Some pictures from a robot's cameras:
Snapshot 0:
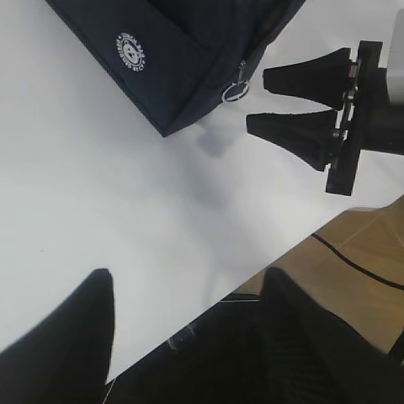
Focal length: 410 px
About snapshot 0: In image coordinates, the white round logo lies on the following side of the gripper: left.
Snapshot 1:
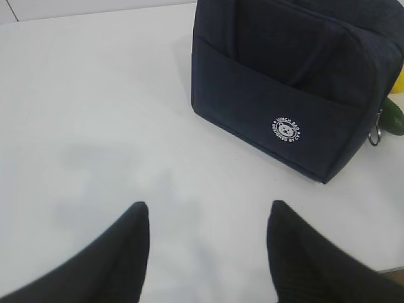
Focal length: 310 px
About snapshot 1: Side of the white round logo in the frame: right.
